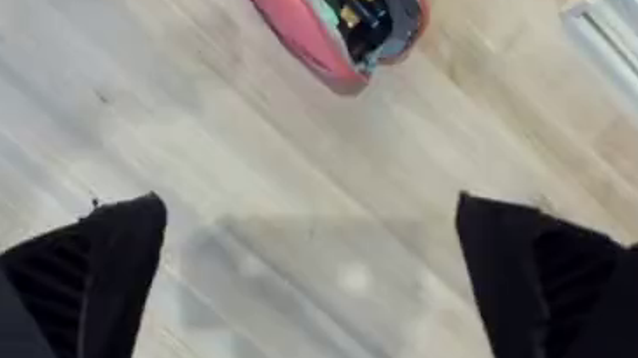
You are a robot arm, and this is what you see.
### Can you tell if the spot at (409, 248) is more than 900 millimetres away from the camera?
No

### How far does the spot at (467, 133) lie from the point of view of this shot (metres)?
0.57 metres

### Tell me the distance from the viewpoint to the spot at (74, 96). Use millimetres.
507 millimetres

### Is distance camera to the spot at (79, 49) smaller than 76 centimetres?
Yes

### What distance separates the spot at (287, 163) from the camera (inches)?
21 inches

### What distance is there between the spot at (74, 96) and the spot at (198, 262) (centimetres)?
17 centimetres

